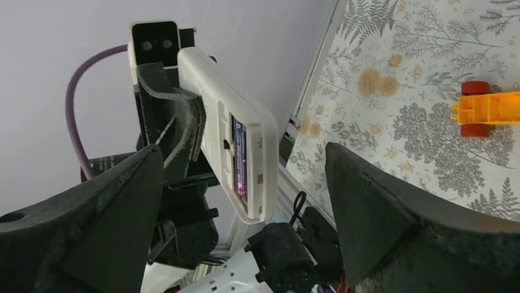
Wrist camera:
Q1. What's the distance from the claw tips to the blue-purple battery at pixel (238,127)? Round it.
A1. Roughly 1 cm.

